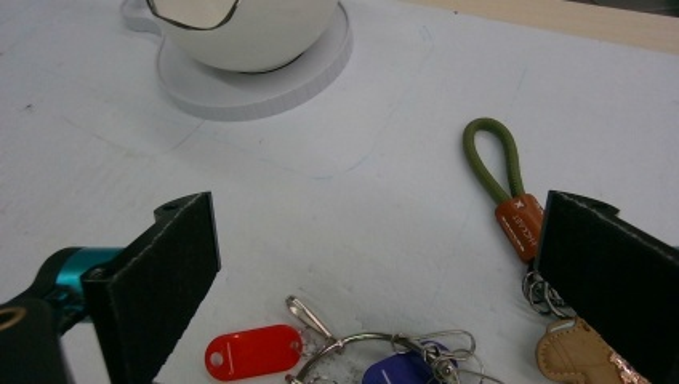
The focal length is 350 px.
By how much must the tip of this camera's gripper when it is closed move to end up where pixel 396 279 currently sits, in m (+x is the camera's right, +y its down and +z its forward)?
(0.021, 0.040, 0.073)

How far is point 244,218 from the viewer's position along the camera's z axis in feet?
0.71

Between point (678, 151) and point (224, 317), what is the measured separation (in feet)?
0.91

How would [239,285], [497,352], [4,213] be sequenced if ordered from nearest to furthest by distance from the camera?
[497,352] < [239,285] < [4,213]

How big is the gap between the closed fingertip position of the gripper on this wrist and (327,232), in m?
0.10

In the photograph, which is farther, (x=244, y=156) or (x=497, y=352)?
(x=244, y=156)

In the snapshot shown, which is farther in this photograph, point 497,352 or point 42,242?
point 42,242

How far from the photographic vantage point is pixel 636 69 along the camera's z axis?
0.792 ft

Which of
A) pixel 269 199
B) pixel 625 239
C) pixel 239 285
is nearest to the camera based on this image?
pixel 625 239

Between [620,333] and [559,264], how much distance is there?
0.065 feet

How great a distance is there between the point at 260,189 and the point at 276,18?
105mm

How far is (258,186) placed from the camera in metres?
0.23

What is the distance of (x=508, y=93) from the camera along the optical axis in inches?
9.60

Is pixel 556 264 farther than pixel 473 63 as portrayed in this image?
No

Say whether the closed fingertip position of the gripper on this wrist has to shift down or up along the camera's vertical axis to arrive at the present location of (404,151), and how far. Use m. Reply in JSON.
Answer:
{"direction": "up", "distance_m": 0.033}

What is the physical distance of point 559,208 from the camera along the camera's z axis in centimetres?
8.8

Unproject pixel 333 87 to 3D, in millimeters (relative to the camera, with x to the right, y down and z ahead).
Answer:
(-4, -80, 268)

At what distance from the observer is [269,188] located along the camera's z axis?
0.23 m

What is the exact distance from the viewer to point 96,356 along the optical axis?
0.18m

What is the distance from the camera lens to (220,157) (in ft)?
0.80

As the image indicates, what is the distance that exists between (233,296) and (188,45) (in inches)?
6.33

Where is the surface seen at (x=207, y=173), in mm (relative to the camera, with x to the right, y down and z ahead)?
(-91, -12, 239)

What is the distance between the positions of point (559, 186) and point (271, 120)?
19.4 cm

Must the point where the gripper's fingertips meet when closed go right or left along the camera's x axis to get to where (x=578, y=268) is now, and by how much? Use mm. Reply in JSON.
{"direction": "right", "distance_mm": 47}

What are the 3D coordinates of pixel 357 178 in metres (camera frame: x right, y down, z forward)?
(0.012, -0.008, 0.222)

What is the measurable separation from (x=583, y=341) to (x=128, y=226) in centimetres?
26.0

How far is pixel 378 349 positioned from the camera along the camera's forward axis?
0.17 meters
